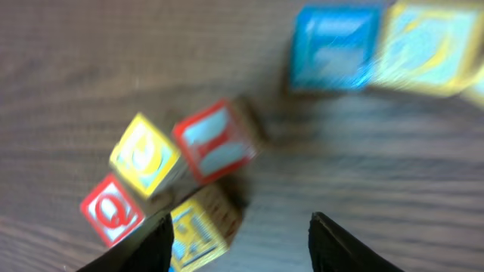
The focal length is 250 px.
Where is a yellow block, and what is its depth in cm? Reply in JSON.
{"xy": [206, 217], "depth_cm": 11.4}
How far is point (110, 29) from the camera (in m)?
0.15
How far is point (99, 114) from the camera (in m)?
0.16
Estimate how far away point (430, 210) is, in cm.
11.9
